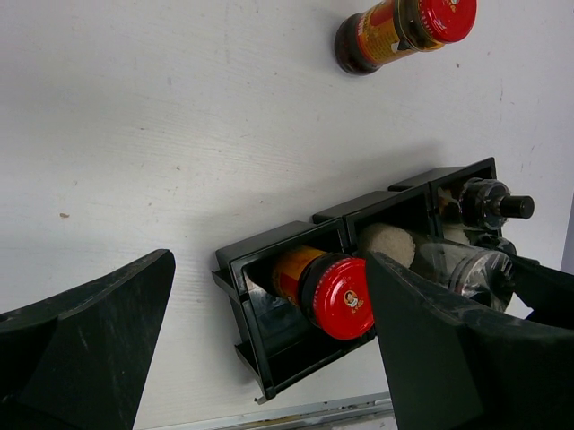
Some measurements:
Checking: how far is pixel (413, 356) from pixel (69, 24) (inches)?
13.7
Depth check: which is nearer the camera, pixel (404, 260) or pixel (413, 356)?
pixel (413, 356)
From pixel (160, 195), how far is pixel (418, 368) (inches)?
11.5
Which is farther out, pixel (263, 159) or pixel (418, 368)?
pixel (263, 159)
